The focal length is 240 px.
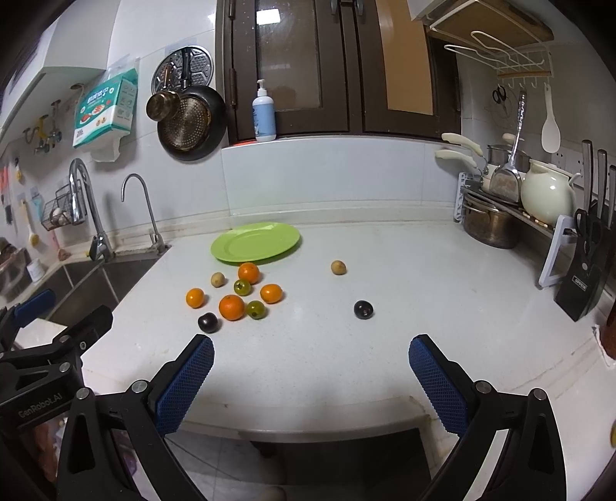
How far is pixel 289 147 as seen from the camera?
57.9 centimetres

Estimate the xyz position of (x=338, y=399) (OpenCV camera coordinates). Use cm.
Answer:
(2.9, 14.3, 22.3)

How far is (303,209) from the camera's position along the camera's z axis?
2.163 ft

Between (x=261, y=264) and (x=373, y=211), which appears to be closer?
(x=261, y=264)

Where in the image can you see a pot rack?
(527, 219)

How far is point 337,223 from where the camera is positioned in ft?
2.205

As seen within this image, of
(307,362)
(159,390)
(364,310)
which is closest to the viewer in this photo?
(159,390)

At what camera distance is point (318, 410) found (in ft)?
0.700

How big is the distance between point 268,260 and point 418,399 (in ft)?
1.279

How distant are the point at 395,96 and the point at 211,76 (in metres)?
0.542

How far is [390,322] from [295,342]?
137 millimetres

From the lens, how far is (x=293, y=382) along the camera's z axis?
247 mm

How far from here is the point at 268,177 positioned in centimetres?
61.9

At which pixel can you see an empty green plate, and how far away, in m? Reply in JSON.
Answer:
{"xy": [255, 242], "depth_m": 0.575}

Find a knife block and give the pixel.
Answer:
(585, 269)

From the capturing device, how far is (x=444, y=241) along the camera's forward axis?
1.788 ft

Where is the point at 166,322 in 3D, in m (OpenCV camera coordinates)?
(-0.243, 0.096, 0.335)

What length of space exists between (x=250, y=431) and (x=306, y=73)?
0.811 m

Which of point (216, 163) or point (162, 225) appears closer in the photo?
point (216, 163)

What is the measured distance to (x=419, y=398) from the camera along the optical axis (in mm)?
211
